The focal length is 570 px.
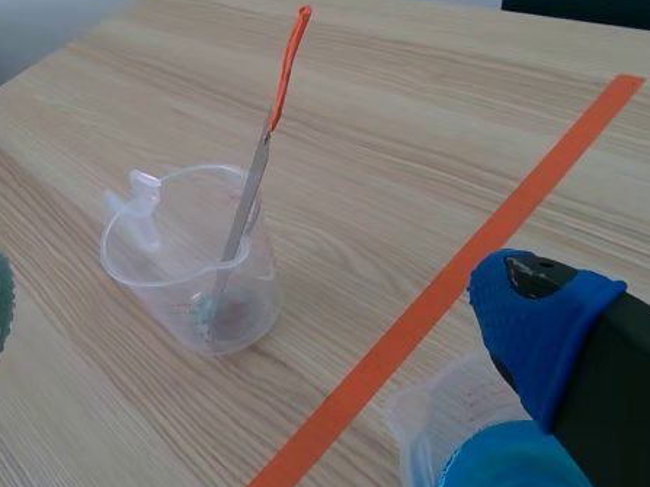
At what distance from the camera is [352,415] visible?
0.31 m

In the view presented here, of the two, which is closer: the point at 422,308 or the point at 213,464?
the point at 213,464

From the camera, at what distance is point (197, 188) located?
1.140ft

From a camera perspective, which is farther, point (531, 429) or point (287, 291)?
point (287, 291)

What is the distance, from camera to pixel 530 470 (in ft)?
0.80

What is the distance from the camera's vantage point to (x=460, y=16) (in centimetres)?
56.6

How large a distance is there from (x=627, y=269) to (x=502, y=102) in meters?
0.18

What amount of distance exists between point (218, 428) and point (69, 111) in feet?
1.51

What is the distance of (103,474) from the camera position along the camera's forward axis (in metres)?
0.31

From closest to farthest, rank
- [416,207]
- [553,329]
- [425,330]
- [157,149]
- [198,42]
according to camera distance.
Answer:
[553,329] < [425,330] < [416,207] < [157,149] < [198,42]

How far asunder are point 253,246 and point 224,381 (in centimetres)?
9.6

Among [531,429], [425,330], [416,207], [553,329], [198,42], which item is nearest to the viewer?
[553,329]

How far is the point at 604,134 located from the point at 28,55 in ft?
3.87

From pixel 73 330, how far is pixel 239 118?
0.25 m

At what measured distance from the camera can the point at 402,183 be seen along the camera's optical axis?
0.42 m

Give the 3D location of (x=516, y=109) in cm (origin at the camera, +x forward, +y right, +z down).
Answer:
(44.9, 14.8, -10.3)

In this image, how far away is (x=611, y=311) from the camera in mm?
85

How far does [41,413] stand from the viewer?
1.154 feet

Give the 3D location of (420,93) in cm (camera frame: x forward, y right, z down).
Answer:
(49.2, 8.1, -12.8)

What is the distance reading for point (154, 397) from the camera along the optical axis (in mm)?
342

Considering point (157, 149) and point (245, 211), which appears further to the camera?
point (157, 149)

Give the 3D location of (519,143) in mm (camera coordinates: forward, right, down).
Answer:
(423, 141, -73)

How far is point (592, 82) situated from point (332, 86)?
0.22m
